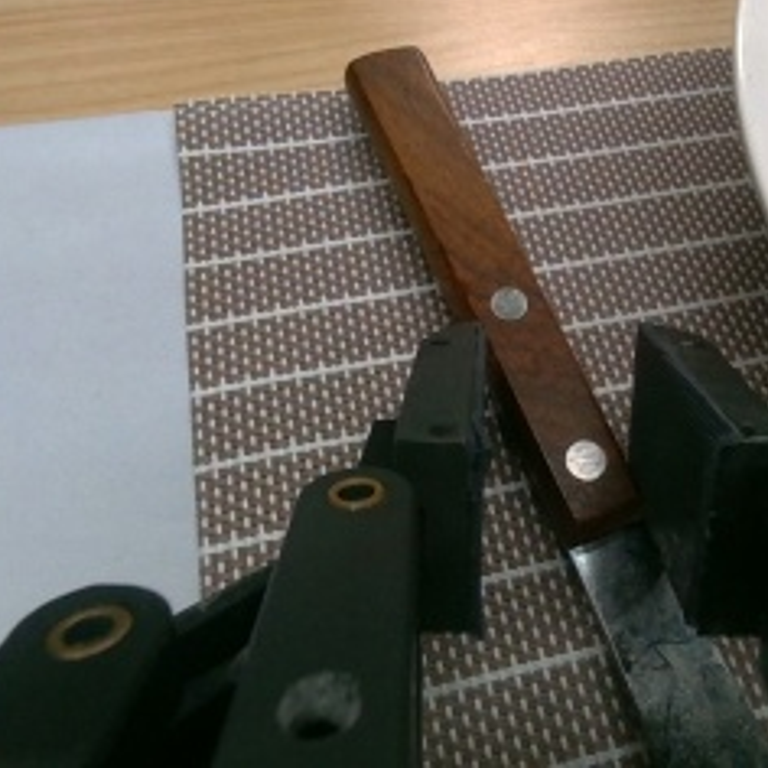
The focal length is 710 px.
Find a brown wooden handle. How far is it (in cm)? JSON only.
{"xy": [480, 268], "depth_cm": 11.4}
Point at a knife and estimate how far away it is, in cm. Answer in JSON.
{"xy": [701, 730], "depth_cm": 9.1}
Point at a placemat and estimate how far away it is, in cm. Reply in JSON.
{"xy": [606, 141], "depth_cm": 14.3}
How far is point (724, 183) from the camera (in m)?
0.14
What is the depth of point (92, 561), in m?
0.10
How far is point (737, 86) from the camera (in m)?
0.10
